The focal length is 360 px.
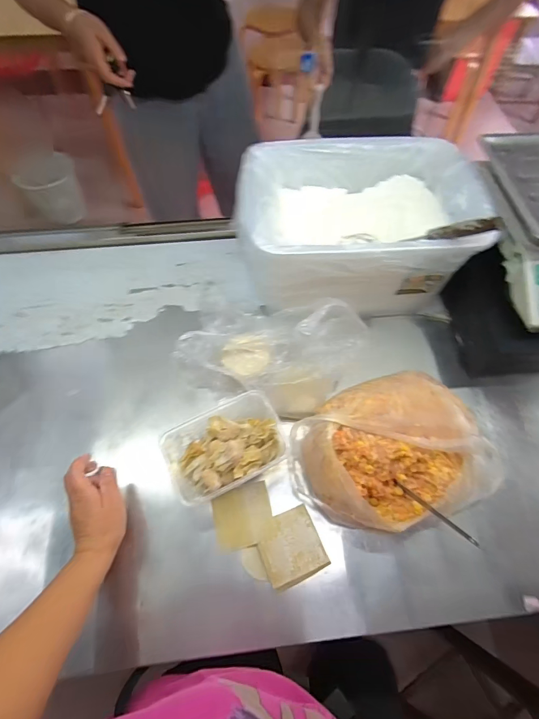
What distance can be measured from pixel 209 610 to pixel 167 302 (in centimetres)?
49.7

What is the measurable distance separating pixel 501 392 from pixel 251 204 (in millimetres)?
502

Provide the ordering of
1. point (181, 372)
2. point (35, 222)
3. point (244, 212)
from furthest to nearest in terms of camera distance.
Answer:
point (35, 222) > point (181, 372) > point (244, 212)

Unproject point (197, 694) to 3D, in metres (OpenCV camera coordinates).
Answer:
(-0.045, 0.209, 0.226)

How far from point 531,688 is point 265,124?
2659 mm

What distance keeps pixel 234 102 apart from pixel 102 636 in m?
1.364

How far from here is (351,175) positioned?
646mm

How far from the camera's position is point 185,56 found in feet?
3.302

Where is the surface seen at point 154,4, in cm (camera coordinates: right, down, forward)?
(-28.6, -88.7, 90.6)

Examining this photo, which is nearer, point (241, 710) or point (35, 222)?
point (241, 710)

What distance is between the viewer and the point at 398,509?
0.489 meters

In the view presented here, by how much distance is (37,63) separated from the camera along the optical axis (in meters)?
1.831

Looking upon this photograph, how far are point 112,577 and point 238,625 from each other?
0.584ft

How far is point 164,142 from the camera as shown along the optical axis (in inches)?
44.86

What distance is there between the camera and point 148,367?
619 millimetres

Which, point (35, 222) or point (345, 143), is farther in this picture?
point (35, 222)

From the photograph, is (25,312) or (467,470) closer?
(467,470)

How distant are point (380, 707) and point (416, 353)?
27.87 inches

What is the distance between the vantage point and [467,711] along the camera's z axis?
863mm

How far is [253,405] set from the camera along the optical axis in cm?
55.7

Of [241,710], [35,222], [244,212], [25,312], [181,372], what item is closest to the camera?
[241,710]

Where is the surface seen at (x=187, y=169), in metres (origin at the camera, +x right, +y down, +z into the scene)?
(-0.274, -0.636, 1.215)

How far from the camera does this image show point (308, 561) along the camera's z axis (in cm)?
48.4
